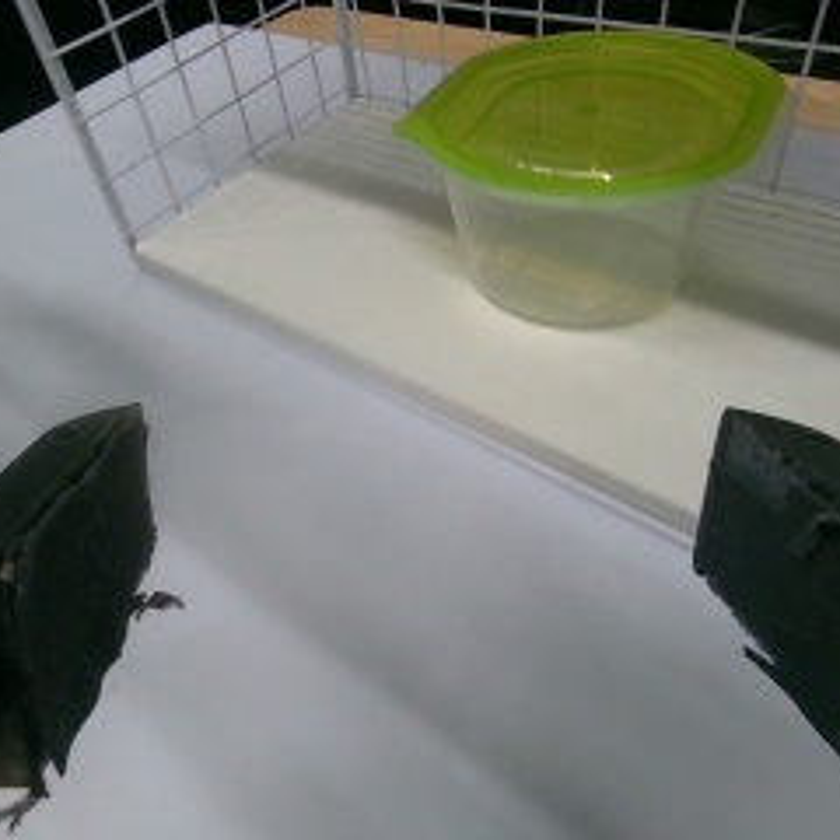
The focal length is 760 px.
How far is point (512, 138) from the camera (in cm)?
22.6
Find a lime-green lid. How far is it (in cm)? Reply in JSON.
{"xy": [589, 113], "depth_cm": 23.3}
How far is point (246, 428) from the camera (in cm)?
26.6
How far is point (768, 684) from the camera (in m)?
0.18
